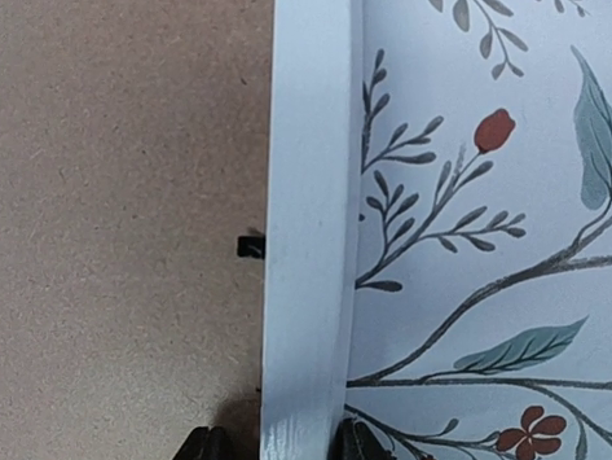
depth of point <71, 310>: 10.4 cm
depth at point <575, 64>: 7.6 cm
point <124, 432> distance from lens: 10.4 cm
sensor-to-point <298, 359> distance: 8.4 cm
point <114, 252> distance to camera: 9.8 cm
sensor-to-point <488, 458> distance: 8.9 cm
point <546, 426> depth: 8.4 cm
